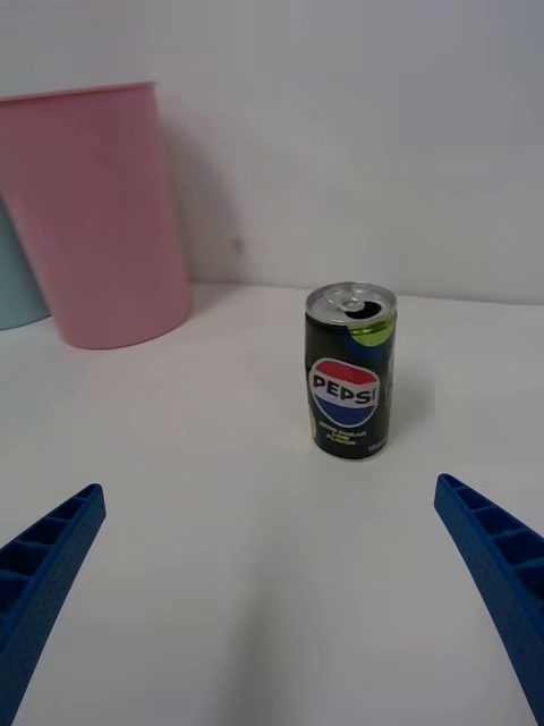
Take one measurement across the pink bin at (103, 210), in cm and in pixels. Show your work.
Actual span ≈ 21.8 cm
Opposite edges: (68, 92), (116, 347)
Apparent span = sqrt((116 - 68)^2 + (347 - 92)^2) = 259 px
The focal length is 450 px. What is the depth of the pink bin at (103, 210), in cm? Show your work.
Depth = focal length * actual span / apparent span = 450 * 21.8 / 259 = 37.9 cm
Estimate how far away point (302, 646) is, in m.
0.20
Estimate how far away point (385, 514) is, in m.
0.25
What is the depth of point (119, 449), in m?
0.32
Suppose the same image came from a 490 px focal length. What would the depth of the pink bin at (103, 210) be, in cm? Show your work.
Depth = focal length * actual span / apparent span = 490 * 21.8 / 259 = 41.2 cm
